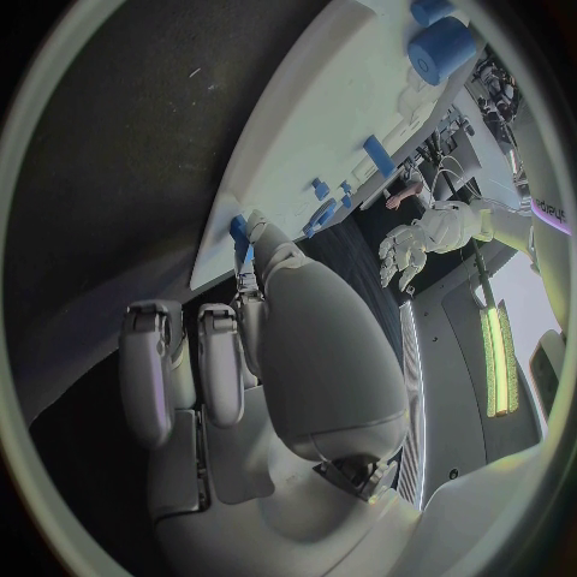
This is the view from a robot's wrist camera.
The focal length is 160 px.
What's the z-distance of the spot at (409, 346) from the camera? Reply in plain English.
Seen from the camera, the spot at (409, 346) lies at a depth of 1.736 m.
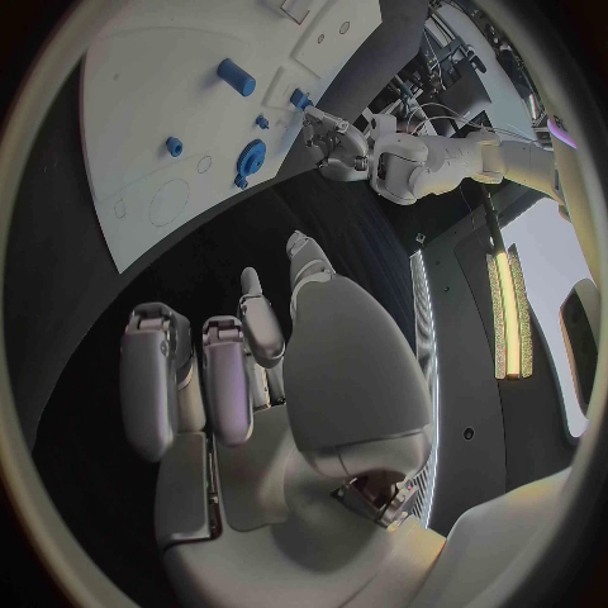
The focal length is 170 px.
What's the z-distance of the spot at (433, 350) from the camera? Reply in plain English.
Seen from the camera, the spot at (433, 350) lies at a depth of 1.291 m.
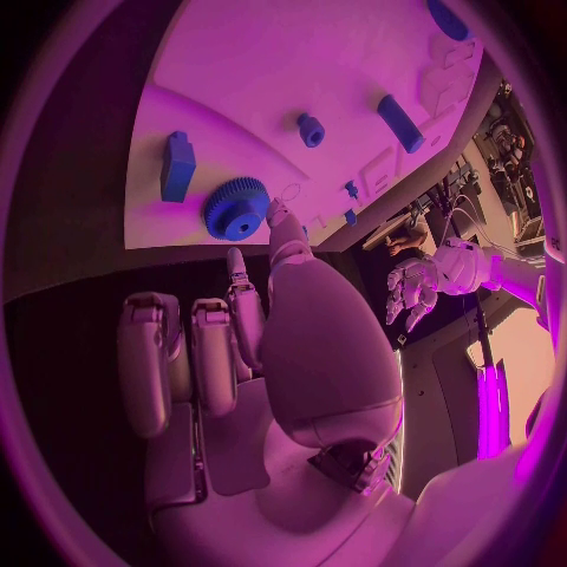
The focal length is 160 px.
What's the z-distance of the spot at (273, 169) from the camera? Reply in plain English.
Seen from the camera, the spot at (273, 169) lies at a depth of 0.119 m.
